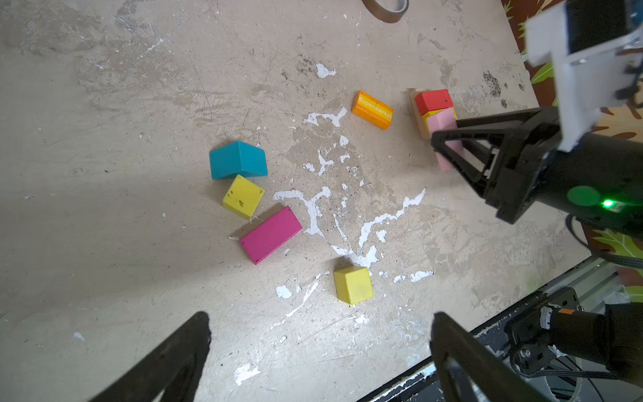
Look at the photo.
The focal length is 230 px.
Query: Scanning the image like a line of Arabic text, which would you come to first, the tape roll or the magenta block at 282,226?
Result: The tape roll
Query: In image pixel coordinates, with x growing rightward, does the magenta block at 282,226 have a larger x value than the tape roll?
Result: No
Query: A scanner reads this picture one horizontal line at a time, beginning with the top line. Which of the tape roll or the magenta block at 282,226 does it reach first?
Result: The tape roll
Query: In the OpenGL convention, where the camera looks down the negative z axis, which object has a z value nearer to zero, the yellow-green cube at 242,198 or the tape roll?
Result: The yellow-green cube
